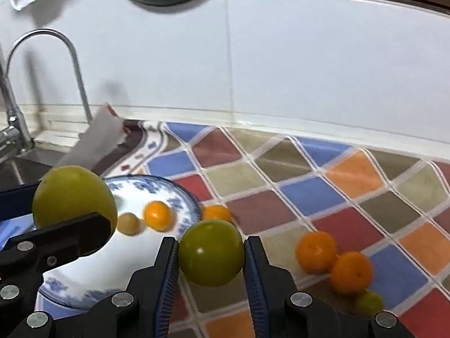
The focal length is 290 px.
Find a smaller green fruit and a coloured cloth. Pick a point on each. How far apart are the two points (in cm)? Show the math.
Smaller green fruit: at (211, 252), depth ≈ 11.0 cm
Coloured cloth: at (417, 220), depth ≈ 29.7 cm
Difference across the image ≈ 26.8 cm
Depth difference = 29.7 - 11.0 = 18.7 cm
Distance = √(difference across the image² + depth difference²) = √(26.8² + 18.7²) = 32.7 cm
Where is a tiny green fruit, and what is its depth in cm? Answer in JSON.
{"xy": [369, 302], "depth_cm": 19.9}
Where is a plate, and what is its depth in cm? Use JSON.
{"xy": [188, 206], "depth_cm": 34.6}
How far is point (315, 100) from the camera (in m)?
0.396
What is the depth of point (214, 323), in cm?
22.5
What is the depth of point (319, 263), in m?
0.244
